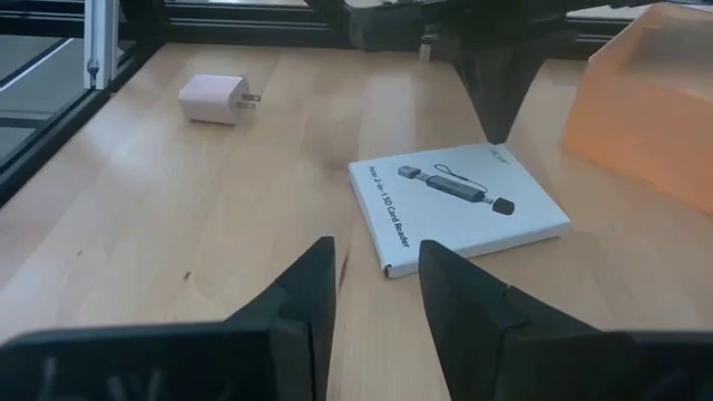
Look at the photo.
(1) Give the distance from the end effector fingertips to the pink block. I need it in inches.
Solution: 9.2
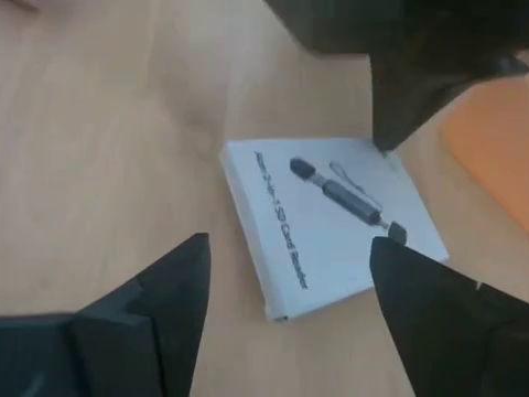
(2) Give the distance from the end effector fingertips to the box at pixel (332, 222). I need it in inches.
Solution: 3.0
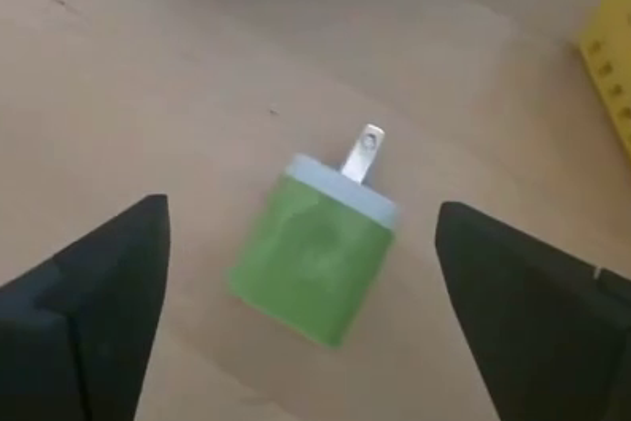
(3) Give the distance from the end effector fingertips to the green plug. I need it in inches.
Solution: 0.6
